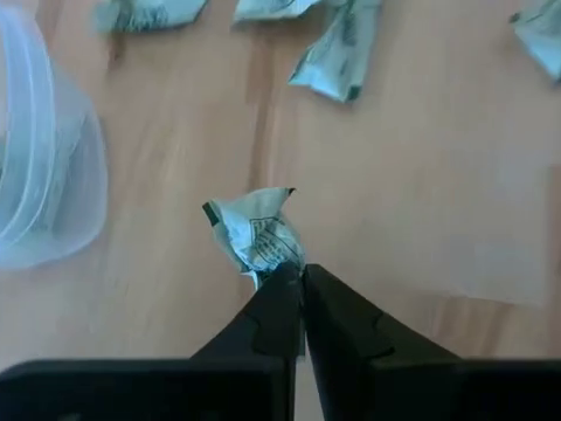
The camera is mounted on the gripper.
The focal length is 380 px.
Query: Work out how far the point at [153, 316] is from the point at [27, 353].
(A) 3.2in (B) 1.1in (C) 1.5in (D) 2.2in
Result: (D) 2.2in
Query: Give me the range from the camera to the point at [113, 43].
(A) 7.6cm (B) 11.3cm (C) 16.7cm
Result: (C) 16.7cm
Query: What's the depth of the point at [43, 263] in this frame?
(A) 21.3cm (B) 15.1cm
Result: (B) 15.1cm
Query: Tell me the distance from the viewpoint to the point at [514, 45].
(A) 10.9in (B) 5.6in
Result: (B) 5.6in
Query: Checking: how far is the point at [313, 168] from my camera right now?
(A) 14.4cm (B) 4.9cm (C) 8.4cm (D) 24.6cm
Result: (A) 14.4cm
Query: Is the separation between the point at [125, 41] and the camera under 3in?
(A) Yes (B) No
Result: (B) No
